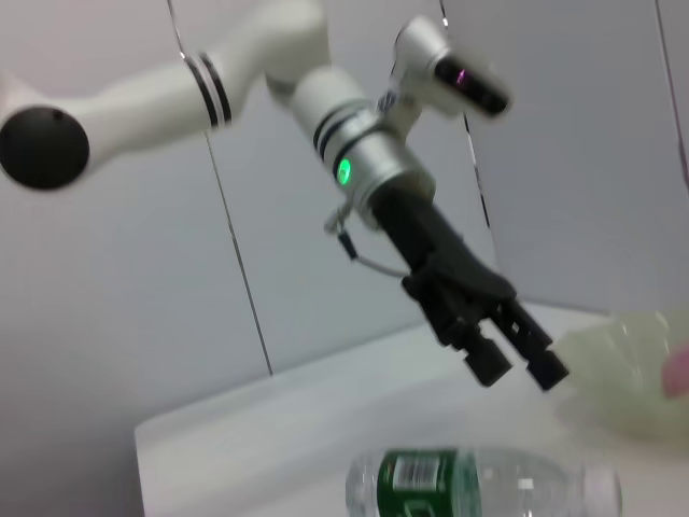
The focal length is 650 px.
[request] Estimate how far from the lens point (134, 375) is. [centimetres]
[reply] 89.8
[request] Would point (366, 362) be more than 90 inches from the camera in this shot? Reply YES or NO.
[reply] NO
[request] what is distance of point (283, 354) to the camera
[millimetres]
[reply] 972
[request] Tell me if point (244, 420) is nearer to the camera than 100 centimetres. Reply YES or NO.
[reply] YES
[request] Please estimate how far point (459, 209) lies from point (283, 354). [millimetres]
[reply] 360
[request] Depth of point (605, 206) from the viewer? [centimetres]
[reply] 79.6
